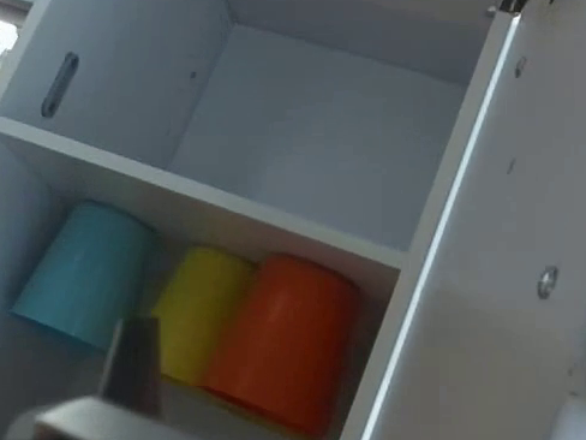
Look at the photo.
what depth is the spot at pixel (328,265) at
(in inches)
18.5 in.
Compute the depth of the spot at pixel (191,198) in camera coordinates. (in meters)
0.460 m.
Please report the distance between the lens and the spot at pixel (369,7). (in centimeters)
68.5 cm.
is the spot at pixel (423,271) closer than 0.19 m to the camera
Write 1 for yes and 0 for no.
0
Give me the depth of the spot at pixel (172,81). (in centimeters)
68.1 cm.
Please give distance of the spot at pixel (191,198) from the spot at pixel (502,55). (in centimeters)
17.1 cm.
